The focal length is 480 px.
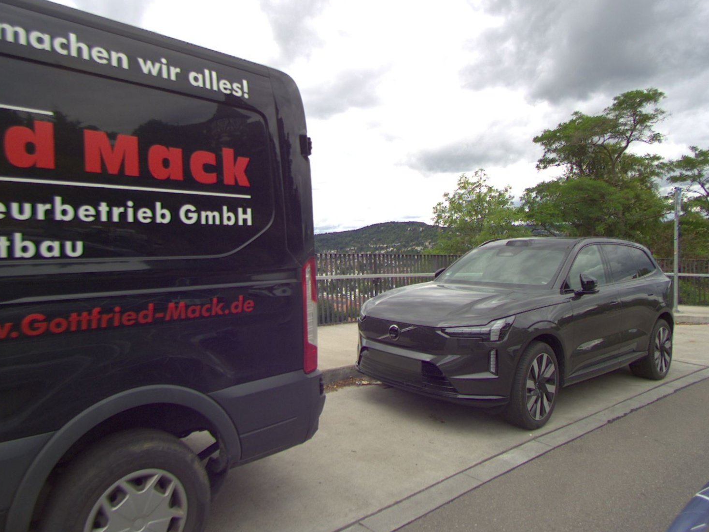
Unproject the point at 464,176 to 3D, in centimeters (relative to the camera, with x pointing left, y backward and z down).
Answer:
(-518, -2312, -413)

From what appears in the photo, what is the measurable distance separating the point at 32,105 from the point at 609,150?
957 inches

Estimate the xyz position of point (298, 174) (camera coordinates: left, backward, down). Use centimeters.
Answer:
(31, -258, -48)

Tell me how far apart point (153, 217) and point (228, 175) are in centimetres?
45

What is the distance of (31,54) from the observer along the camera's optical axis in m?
1.71

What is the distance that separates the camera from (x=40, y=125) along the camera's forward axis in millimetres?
1717

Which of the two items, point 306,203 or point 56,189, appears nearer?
point 56,189

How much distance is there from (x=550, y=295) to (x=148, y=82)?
4007 millimetres

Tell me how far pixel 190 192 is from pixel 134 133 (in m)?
0.33

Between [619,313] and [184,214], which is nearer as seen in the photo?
[184,214]

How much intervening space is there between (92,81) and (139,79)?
187 millimetres

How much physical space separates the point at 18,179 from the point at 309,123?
1.44 m

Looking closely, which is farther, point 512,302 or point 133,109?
point 512,302

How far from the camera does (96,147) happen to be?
1.85 m

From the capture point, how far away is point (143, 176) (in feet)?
6.53

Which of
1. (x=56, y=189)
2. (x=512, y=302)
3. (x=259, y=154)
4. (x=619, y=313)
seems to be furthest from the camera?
(x=619, y=313)

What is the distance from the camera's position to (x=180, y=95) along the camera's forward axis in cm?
209

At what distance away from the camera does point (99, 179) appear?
1803mm

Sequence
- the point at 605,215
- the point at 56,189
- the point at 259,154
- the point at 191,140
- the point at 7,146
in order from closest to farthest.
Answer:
the point at 7,146 → the point at 56,189 → the point at 191,140 → the point at 259,154 → the point at 605,215

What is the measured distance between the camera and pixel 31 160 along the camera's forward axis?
1695 mm

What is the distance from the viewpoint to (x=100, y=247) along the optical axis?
187 centimetres

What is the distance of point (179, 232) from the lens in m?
2.07

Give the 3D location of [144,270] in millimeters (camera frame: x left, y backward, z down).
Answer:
(882, -1962, 16)
